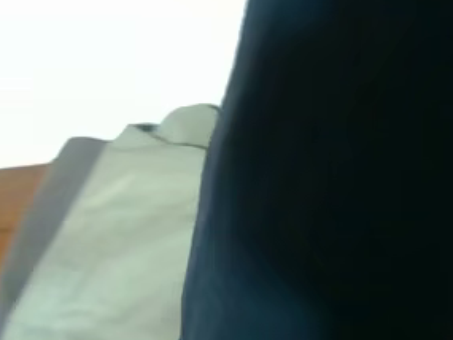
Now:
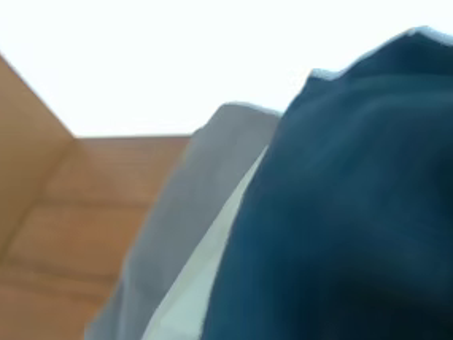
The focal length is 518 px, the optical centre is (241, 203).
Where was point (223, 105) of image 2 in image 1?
[70, 139]
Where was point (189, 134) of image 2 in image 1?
[46, 163]
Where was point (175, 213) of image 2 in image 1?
[31, 233]
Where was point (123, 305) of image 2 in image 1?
out of view
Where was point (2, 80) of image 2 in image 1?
out of view
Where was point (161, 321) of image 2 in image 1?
[17, 319]
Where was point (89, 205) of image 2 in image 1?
out of view
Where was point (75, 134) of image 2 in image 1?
out of view
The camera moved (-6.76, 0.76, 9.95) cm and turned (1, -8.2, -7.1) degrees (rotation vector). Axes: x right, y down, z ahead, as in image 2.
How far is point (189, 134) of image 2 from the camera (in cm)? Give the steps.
Same point in image 1: (46, 163)
Lens distortion: small
Without the rotation = (46, 163) rotated by (-1, 8.2, 7.1) degrees = (132, 155)
Parallax in x = 132 - 189 = -57 px
Pixels from centre = 132 - 241 = -109 px
Depth = (focal length * move right - pixels from centre * move ahead) / parallax = (518 * (-6.76) - (-109) * 9.95) / (-57) = (-3501.68 - (-1084.55)) / (-57) = -2417.13 / (-57) = 42.4 cm
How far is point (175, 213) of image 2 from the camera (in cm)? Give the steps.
Same point in image 1: (31, 233)
Lens distortion: small
Without the rotation = (31, 233) rotated by (-1, 8.2, 7.1) degrees = (110, 220)
Parallax in x = 110 - 175 = -65 px
Pixels from centre = 110 - 241 = -131 px
Depth = (focal length * move right - pixels from centre * move ahead) / parallax = (518 * (-6.76) - (-131) * 9.95) / (-65) = (-3501.68 - (-1303.45)) / (-65) = -2198.23 / (-65) = 33.8 cm
